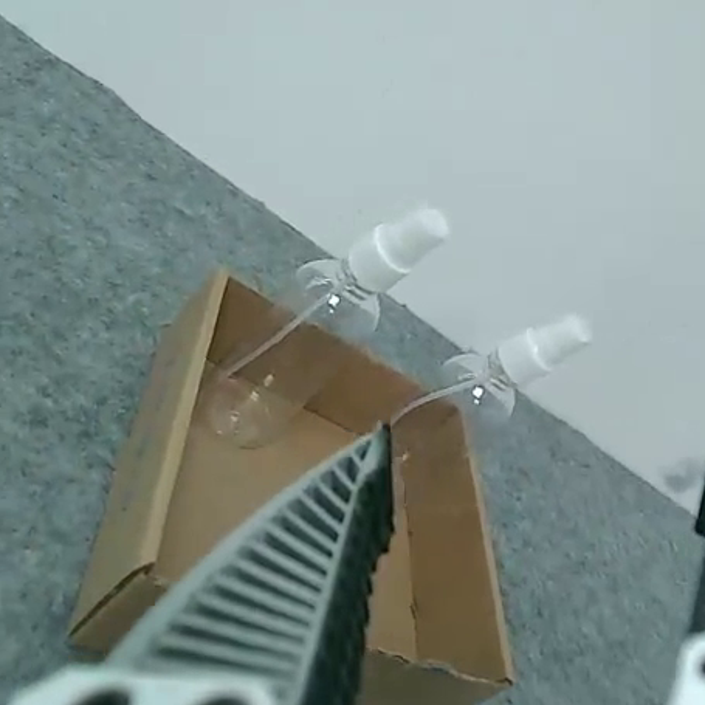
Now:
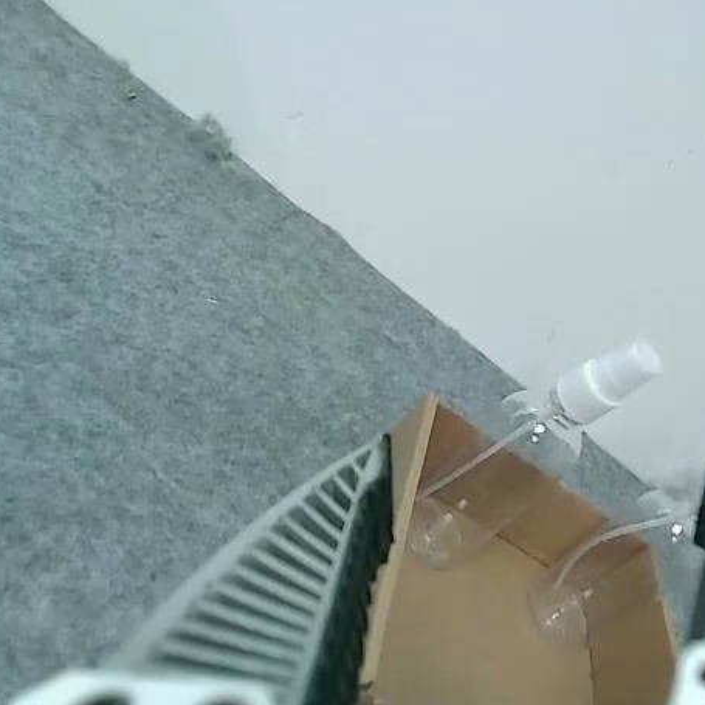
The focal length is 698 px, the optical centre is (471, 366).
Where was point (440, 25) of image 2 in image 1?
out of view
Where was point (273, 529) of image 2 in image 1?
on the gripper
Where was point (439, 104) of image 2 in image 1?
out of view
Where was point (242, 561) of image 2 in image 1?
on the gripper
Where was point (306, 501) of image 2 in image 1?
on the gripper
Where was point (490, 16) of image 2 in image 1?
out of view
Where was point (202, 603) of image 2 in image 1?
on the gripper
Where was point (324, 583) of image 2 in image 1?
on the gripper
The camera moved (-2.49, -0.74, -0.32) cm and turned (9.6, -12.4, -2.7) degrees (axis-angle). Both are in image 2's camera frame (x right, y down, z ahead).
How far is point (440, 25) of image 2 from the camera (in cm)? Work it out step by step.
Same point in image 1: out of view, so can't triangulate
Depth by eye ~ 49.1 cm
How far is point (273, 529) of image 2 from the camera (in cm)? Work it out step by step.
Same point in image 1: it moves with the camera, so can't triangulate
Depth by eye ~ 9.9 cm
